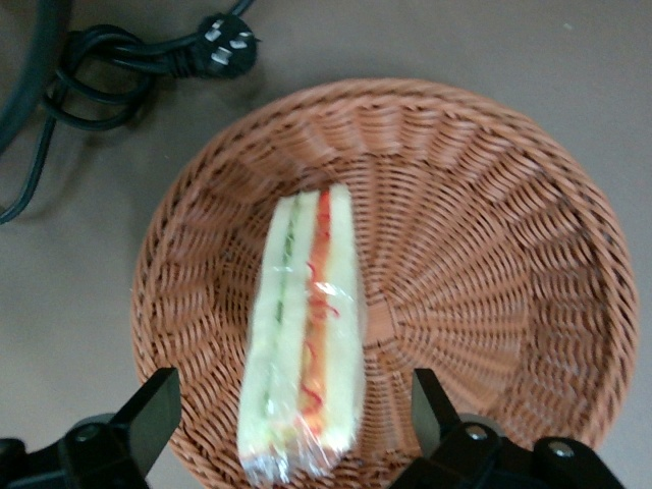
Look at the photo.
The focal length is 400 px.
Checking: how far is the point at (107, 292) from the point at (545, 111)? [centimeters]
About 33.1 centimeters apart.
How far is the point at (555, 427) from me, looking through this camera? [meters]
Estimated at 0.244 meters.
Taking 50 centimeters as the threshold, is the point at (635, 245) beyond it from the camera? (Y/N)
N
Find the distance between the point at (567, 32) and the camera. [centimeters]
24.8 centimeters.
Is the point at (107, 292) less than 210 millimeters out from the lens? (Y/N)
N
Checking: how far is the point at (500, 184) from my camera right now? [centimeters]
That's 23.8 centimeters.
